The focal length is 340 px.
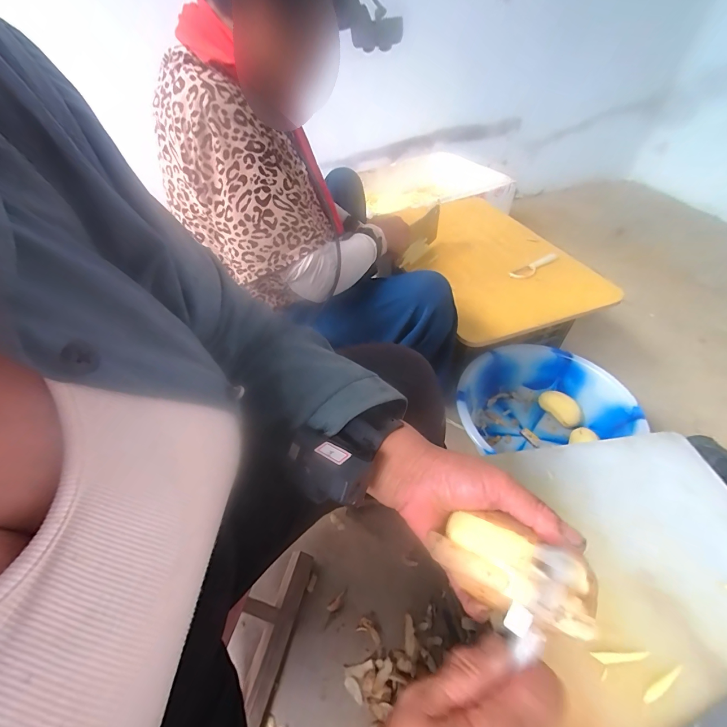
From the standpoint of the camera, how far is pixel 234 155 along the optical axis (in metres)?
0.415

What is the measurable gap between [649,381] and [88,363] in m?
1.268

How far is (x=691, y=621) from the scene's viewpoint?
14.24 inches

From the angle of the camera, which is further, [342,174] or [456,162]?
[456,162]

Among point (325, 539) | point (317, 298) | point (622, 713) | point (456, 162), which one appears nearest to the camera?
point (622, 713)

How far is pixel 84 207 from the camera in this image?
0.168m

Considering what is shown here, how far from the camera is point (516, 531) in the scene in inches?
8.75

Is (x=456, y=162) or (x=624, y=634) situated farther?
(x=456, y=162)

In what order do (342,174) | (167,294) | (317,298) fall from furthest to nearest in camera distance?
(342,174) → (317,298) → (167,294)

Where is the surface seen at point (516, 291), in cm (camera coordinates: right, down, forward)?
(34.9, -16.5, 76.7)

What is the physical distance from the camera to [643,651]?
0.348 meters

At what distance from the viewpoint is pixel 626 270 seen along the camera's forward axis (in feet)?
4.531

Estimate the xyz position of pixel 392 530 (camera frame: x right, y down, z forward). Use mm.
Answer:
(59, 339, 681)

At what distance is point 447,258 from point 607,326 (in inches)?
24.89

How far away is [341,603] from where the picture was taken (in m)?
0.608

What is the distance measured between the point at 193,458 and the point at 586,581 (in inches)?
9.68

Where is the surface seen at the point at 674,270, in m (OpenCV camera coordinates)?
(1.234, -0.371, 1.332)

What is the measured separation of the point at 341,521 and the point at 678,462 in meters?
0.572

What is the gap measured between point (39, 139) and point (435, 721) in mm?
328

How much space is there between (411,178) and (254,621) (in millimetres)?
1478

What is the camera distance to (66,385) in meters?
0.149

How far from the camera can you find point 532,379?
88.2 cm

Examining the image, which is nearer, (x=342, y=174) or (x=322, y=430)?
(x=322, y=430)
